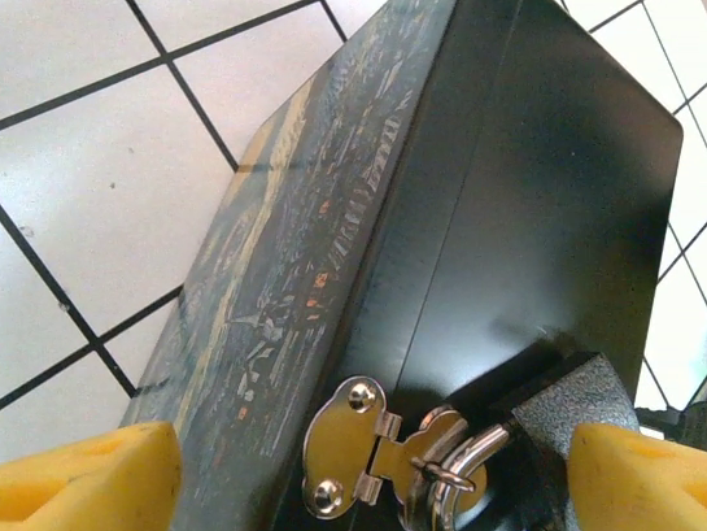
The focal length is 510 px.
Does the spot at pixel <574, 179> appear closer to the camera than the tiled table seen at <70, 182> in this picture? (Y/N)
Y.
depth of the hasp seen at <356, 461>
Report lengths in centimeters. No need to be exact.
8 cm.
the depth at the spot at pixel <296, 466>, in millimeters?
81 mm.
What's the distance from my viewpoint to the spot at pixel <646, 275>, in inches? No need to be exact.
5 in.
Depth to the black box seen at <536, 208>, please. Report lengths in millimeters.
111 mm.
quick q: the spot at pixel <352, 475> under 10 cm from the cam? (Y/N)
Y.
